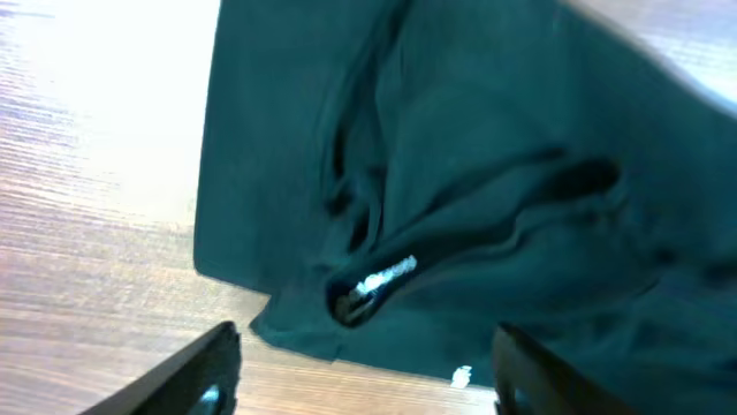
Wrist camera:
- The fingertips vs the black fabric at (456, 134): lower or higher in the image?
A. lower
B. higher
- A.
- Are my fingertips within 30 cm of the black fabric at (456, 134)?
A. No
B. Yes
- B.
